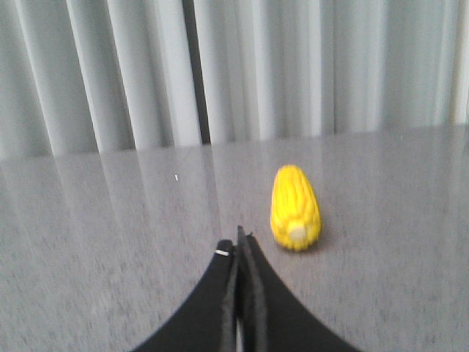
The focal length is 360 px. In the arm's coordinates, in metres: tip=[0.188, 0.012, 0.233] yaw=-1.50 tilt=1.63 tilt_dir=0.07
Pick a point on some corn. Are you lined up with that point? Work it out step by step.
Corn: at (295, 218)
Spot straight below the gripper: below the image
Offset right in the image: about 0.043 m
Offset up in the image: about 0.216 m
Image right, in the arm's axes = (cos(yaw), sin(yaw)) = (cos(-1.50), sin(-1.50)) = (0.071, -0.997)
Image up, in the arm's axes = (-sin(yaw), cos(yaw)) = (0.997, 0.071)
Move = offset right * image right + offset up * image up = 0.043 * (0.071, -0.997) + 0.216 * (0.997, 0.071) = (0.218, -0.028) m
Goal = tip + move = (0.188, 0.012) + (0.218, -0.028) = (0.406, -0.016) m
Distance to move = sqrt(0.218^2 + (-0.028)^2) = 0.220 m
Lined up (within 0.02 m)? 0.220 >= 0.02, so no
